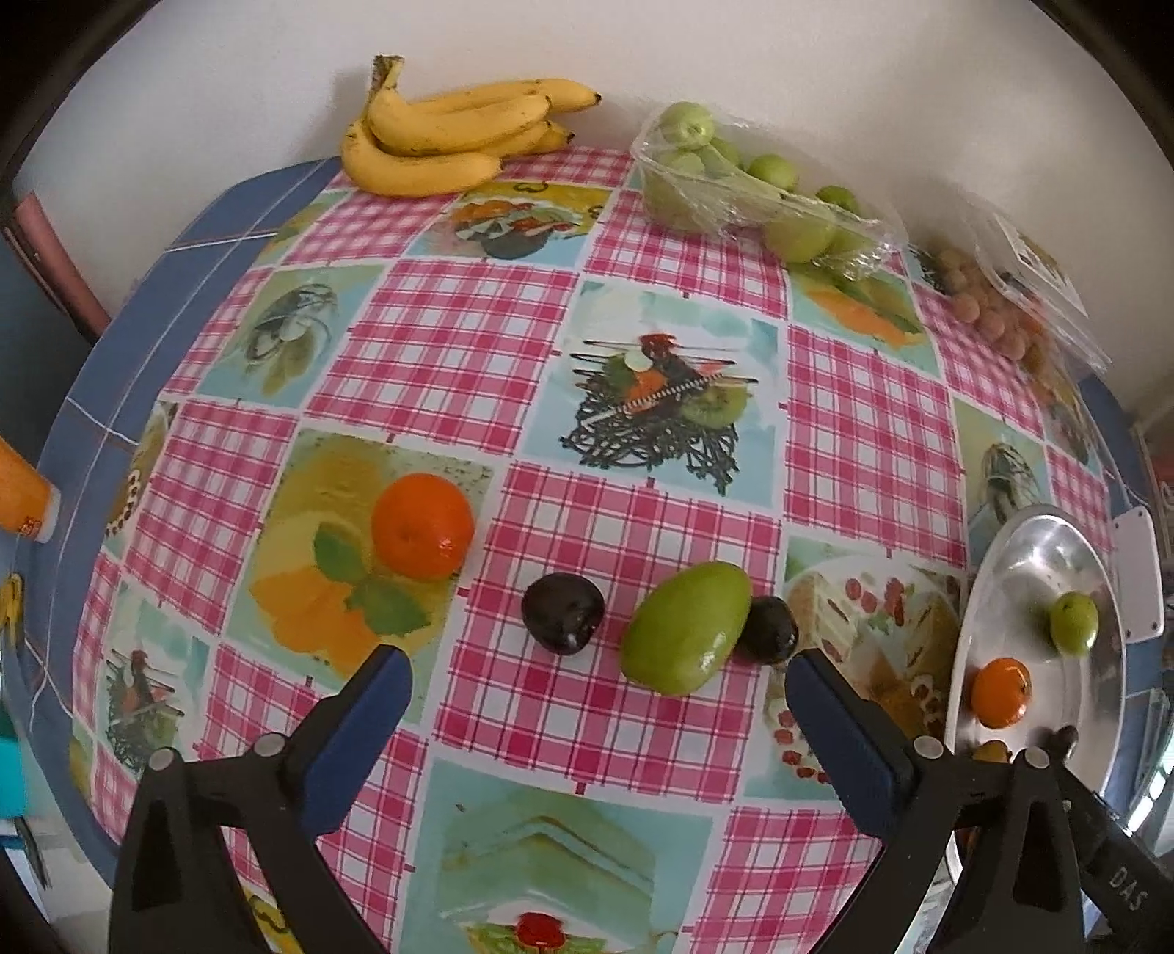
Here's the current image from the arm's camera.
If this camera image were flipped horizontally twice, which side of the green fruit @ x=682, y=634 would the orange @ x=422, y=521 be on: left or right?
left
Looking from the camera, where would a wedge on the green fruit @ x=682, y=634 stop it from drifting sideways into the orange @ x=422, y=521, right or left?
left
